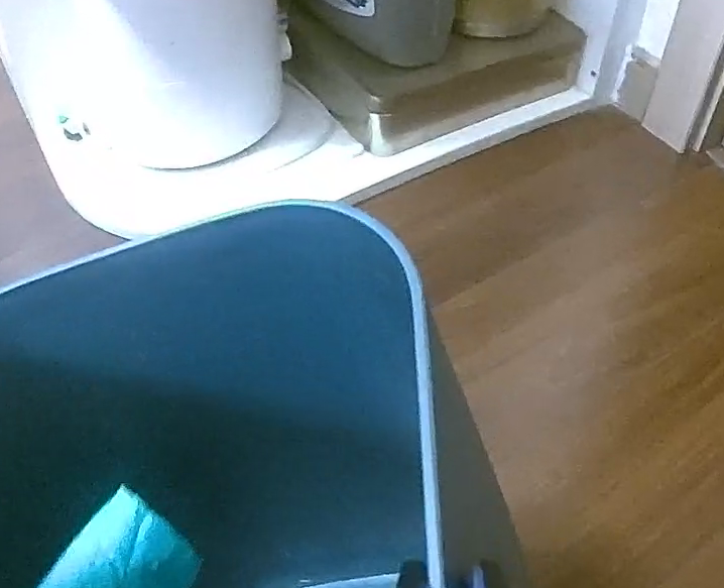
Operator: How far apart are the surface at (8, 7) and the surface at (415, 212) in real space, point to point? In inches, please. Just the number.
Robot: 16.8
Operator: Any idea how far the white cylindrical container @ (178, 18) is from the spot @ (31, 56)? In inches, please. Just the number.
Robot: 7.8
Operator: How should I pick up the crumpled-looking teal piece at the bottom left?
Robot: Grip it gently by its raised edge, since it looks thin and light.
Operator: Tell me how far into the scene the surface at (415, 212) sits, measured from the camera. In inches, please. Just the number.
Robot: 25.6
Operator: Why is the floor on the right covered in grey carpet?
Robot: It isn't carpeted; the floor on the right is brown with a wood-grain look.
Operator: In this image, which is closer: the spot @ (31, 56) or the white cylindrical container @ (178, 18)?
Robot: white cylindrical container
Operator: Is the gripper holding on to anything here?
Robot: Nothing clearly visible
